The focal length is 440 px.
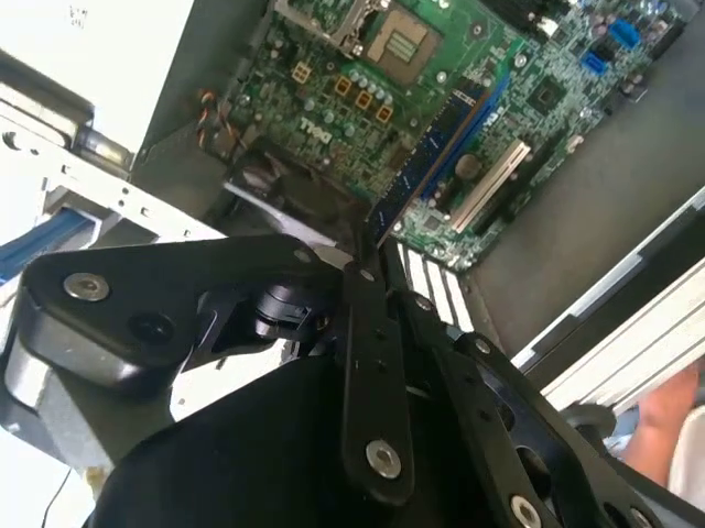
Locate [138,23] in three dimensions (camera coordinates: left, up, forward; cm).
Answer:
(8.9, 10.0, 18.0)

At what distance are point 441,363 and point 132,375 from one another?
0.192ft

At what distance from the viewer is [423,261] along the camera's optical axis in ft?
1.26

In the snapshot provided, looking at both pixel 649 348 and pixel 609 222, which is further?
pixel 649 348

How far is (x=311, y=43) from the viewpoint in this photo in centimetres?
30.9

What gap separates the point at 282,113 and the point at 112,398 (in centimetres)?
30.0

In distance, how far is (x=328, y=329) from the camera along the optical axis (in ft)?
0.34

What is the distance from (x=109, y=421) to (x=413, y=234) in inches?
13.22

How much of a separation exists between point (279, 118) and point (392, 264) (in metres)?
0.23

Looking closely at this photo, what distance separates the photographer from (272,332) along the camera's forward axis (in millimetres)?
108

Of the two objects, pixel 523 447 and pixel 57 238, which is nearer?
pixel 523 447

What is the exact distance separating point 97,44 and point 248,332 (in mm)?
160

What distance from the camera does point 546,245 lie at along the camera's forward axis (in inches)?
12.67

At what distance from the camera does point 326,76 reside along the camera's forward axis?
320mm

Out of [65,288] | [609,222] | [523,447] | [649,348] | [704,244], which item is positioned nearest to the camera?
[65,288]

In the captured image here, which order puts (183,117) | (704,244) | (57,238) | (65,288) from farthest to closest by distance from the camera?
(57,238), (183,117), (704,244), (65,288)

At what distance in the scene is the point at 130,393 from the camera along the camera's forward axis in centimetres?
6.7

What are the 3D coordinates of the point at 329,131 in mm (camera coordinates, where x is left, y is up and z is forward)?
(17, 104, 341)

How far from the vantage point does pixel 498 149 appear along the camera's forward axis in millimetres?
344

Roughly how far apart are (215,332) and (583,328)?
0.712 feet

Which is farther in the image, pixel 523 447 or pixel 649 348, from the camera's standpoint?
pixel 649 348

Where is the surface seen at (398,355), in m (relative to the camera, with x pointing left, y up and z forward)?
(-0.009, -0.019, 0.088)

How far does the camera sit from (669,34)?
29.8 cm
